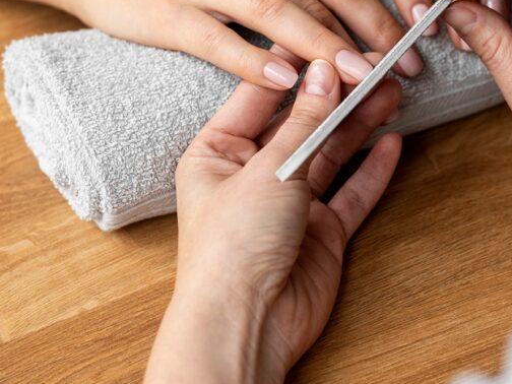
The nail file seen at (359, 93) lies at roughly 69.2 centimeters from the camera.
